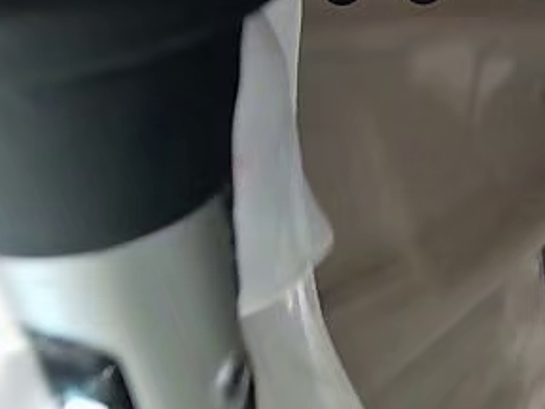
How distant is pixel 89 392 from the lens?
8.1cm

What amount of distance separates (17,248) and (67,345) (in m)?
0.015

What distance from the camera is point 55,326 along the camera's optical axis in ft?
0.250

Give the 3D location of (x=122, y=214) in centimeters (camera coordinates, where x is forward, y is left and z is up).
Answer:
(6.7, 1.6, -0.1)

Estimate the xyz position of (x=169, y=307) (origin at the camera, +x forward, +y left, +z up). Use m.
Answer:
(0.076, 0.012, -0.012)

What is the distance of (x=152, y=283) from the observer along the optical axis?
7.3 cm

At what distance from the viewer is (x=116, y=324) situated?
0.075 metres

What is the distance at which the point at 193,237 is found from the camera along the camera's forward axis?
0.239 feet

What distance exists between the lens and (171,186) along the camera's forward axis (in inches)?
2.67

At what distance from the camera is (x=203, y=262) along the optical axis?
0.248 ft

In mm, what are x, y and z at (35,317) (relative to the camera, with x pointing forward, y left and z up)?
(76, 27, -13)

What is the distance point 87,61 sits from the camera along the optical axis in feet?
0.181

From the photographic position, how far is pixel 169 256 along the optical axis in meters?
0.072
